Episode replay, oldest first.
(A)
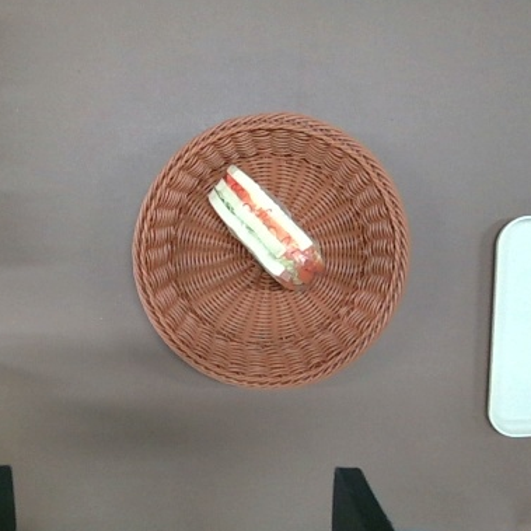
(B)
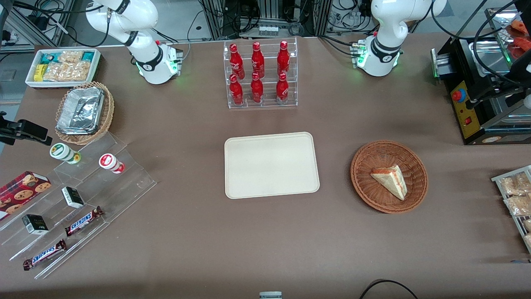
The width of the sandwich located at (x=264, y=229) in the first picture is 5.0 centimetres.
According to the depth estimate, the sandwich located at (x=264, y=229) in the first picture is 52.6 centimetres from the camera.
